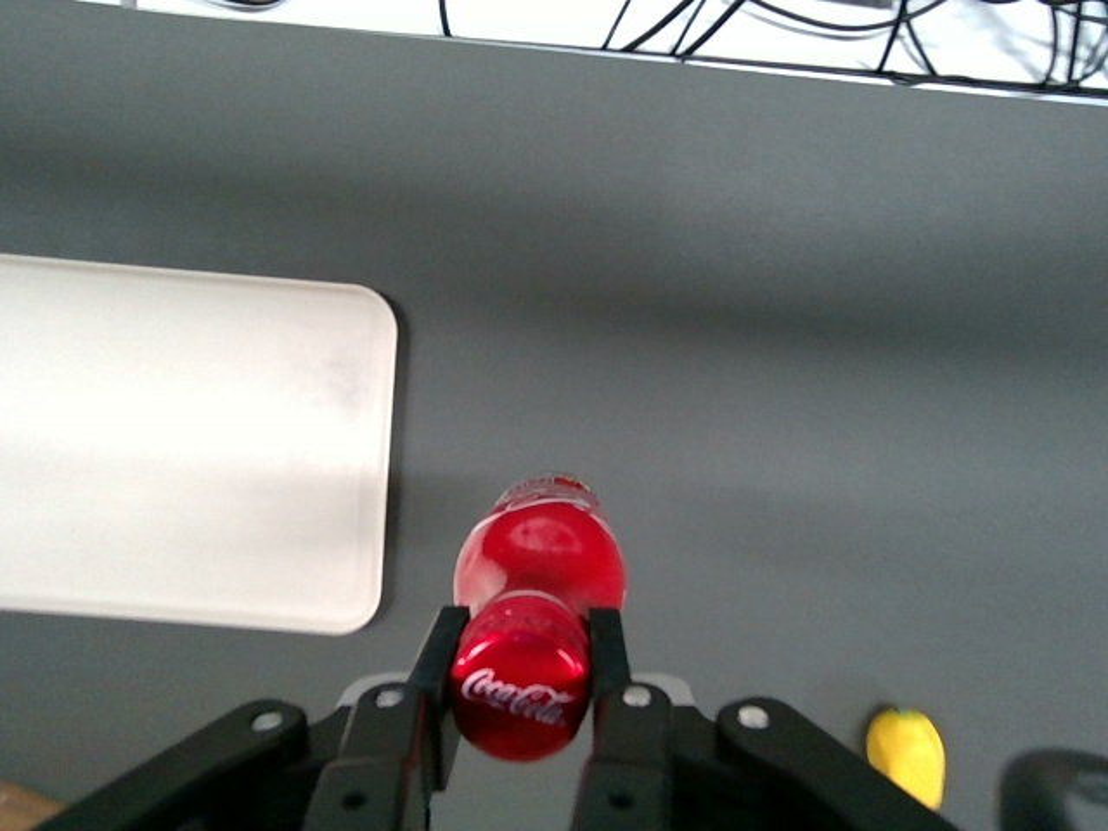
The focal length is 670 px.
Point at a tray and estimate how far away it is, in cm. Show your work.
Location: (182, 461)
Opposite edges: (176, 622), (202, 275)
Span in the image = sqrt((202 - 176)**2 + (622 - 275)**2) = 348 px
True span ~ 26.9 cm
Depth = focal length * true span / span in the image = 670 * 26.9 / 348 = 51.8 cm
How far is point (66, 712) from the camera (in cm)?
52.3
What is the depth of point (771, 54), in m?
0.494
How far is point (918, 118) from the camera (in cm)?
49.8
